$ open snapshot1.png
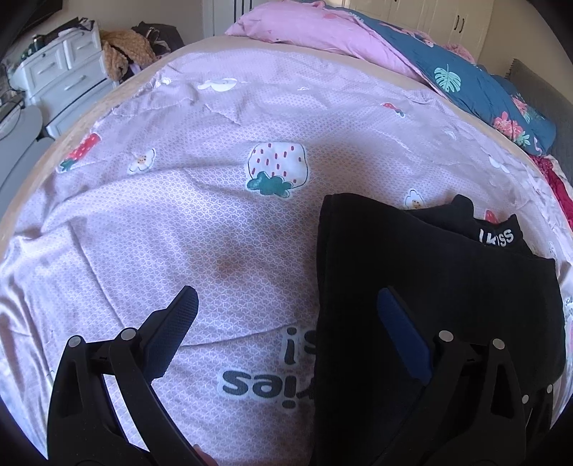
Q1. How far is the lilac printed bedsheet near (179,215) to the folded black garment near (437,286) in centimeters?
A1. About 20.3 cm.

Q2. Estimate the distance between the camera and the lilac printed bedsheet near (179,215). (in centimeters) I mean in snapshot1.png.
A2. About 15.5 cm.

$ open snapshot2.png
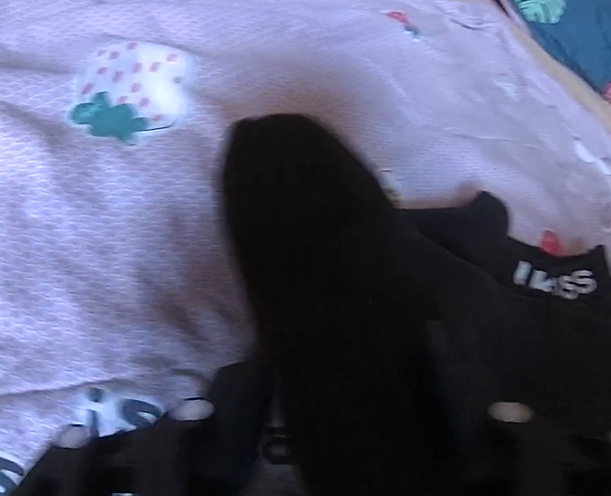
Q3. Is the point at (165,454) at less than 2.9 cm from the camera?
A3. No.

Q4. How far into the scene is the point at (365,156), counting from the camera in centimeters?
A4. About 22.2 cm.

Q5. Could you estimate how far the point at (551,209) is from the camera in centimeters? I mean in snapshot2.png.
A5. About 29.3 cm.

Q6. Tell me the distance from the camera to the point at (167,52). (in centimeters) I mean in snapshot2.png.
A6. About 18.3 cm.

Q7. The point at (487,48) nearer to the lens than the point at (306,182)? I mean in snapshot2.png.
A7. No.

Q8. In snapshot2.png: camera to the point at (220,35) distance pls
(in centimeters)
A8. About 21.6 cm.

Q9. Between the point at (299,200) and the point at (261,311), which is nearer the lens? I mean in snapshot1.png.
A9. The point at (261,311).

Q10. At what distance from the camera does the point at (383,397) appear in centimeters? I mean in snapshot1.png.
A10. About 9.1 cm.

